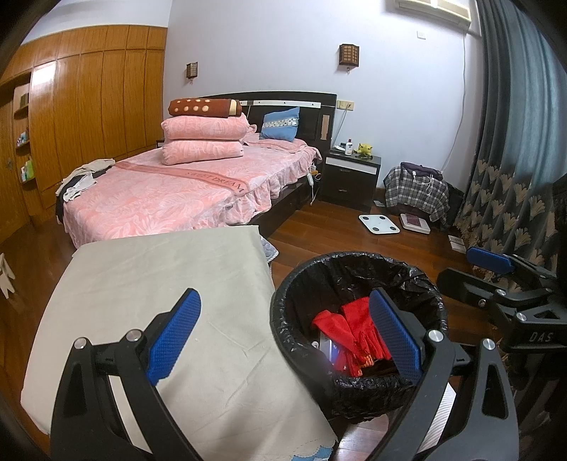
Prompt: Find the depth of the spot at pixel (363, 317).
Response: Somewhere near 43.9 cm.

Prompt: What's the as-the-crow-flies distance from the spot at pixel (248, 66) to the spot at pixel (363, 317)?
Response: Somewhere around 271.5 cm.

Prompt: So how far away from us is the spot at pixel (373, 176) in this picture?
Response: Close to 168.4 cm.

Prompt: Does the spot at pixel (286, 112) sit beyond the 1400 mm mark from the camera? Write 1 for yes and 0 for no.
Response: 1

